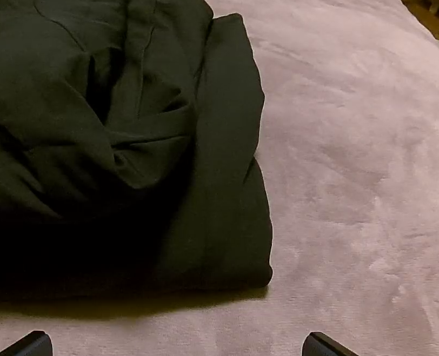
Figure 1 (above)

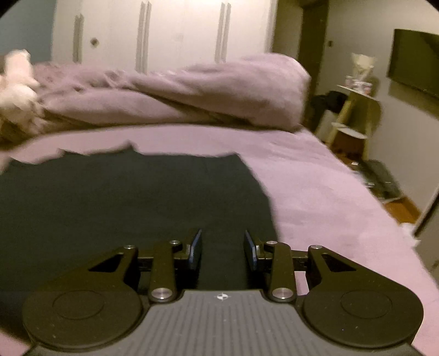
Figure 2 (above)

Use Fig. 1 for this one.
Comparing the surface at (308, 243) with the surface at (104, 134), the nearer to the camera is the surface at (104, 134).
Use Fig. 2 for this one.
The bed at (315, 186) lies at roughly 358mm from the camera.
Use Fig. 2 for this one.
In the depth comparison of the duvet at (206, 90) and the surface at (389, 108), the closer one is the duvet at (206, 90).
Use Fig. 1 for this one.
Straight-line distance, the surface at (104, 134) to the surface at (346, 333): 195mm.
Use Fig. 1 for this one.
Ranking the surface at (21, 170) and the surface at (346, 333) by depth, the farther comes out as the surface at (346, 333).
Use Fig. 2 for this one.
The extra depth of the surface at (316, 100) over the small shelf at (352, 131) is 401mm.
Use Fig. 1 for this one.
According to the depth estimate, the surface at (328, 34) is 484mm from the camera.
